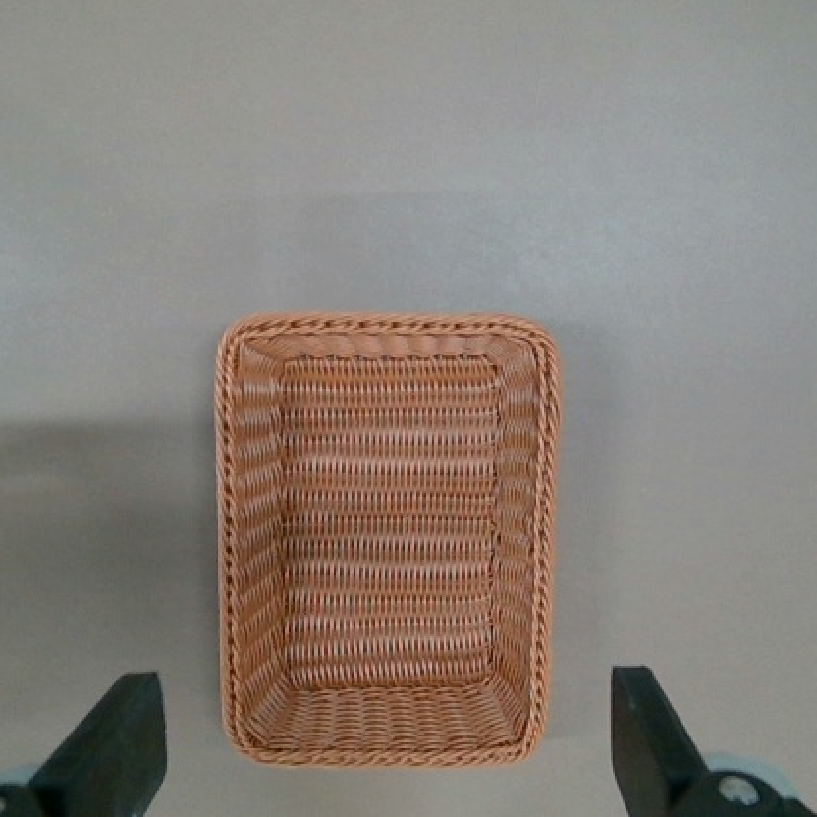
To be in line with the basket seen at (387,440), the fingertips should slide 0.025 m left.
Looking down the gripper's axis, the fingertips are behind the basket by 0.438 m.
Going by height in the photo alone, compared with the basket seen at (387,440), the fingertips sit lower.
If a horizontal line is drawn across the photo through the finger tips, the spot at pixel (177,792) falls below it.
